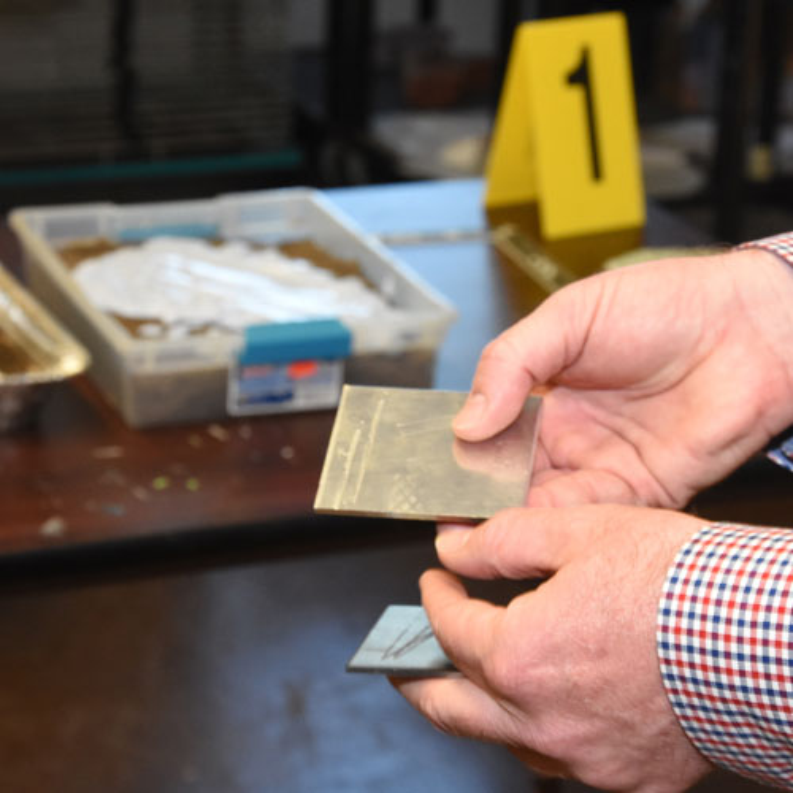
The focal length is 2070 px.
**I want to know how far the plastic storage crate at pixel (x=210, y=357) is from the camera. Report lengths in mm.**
1406 millimeters

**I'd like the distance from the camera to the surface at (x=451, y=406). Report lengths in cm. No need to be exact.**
118 centimeters

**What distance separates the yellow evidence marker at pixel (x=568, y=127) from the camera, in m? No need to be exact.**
1.75 meters

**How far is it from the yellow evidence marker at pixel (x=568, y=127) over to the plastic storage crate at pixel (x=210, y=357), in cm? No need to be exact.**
48 centimeters

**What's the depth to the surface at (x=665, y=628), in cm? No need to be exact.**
103 centimeters

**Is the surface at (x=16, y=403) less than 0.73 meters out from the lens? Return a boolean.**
false

